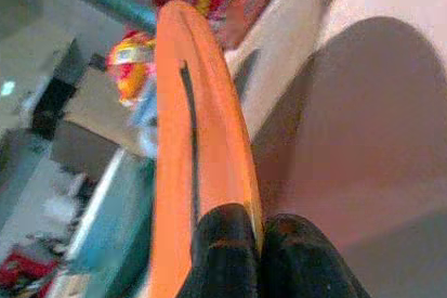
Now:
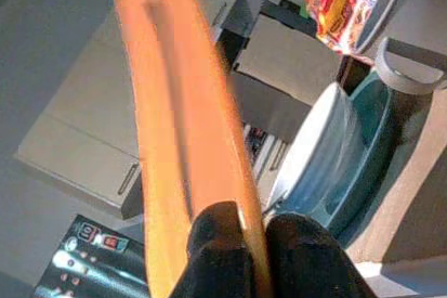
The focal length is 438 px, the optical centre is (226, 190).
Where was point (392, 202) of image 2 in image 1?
hidden
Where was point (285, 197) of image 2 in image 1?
[74, 255]
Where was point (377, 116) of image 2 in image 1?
hidden
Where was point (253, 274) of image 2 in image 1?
on the gripper
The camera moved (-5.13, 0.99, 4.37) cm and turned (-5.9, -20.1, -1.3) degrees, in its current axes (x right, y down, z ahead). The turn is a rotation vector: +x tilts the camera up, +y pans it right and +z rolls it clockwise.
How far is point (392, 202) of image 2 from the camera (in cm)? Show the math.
Same point in image 1: hidden, so can't triangulate
Depth by eye ~ 34.8 cm
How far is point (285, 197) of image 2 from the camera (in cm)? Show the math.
Same point in image 1: (74, 255)
Lens distortion: small
With the camera's turn undone = (74, 255) rotated by (5.9, 20.1, 1.3) degrees = (233, 205)
Parallax in x = 233 - 285 = -52 px
Pixels from centre = 233 - 226 = 7 px
Depth = (focal length * move right - pixels from centre * move ahead) / parallax = (438 * (-5.13) - 7 * 4.37) / (-52) = (-2246.94 - 30.59) / (-52) = -2277.53 / (-52) = 43.8 cm
